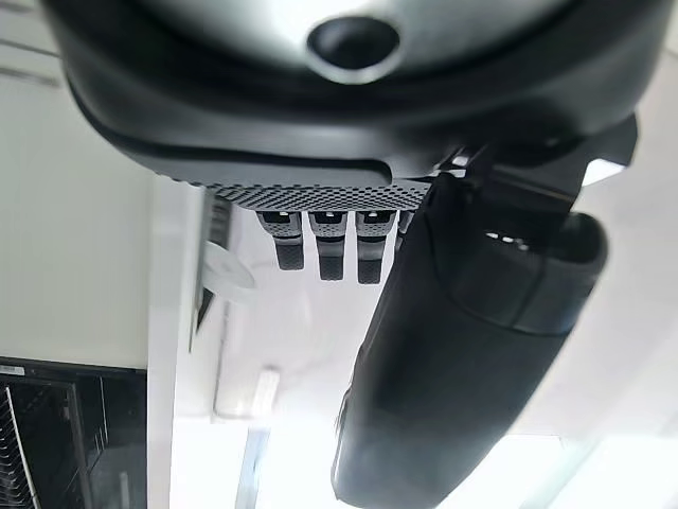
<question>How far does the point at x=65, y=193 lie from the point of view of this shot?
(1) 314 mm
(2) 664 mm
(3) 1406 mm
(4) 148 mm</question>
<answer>(1)</answer>
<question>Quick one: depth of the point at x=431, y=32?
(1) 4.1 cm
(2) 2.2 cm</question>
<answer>(1)</answer>
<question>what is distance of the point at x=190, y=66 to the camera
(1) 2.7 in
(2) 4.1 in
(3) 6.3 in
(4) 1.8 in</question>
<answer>(4)</answer>
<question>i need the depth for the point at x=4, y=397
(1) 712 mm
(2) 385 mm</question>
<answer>(2)</answer>
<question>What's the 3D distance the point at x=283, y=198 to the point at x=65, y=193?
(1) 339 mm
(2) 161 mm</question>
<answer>(1)</answer>
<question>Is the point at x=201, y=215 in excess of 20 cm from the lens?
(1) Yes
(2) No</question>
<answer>(1)</answer>
